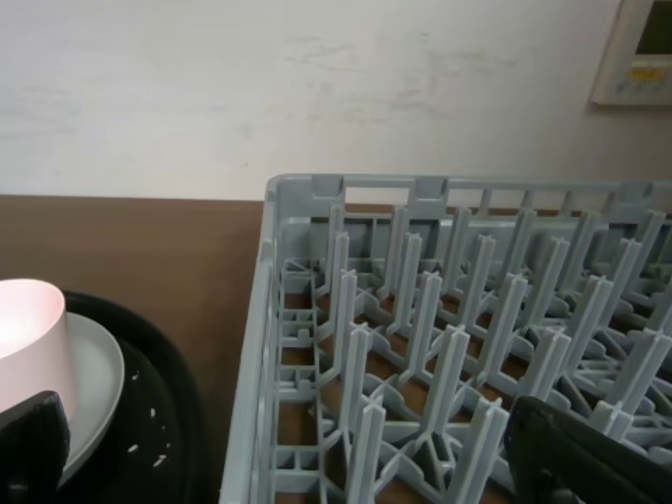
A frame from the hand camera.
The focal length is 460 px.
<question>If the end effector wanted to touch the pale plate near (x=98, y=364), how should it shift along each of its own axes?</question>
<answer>13.5 cm to the left / 14.3 cm down / 19.5 cm forward.</answer>
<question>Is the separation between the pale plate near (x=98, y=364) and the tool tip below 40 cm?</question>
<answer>Yes.</answer>
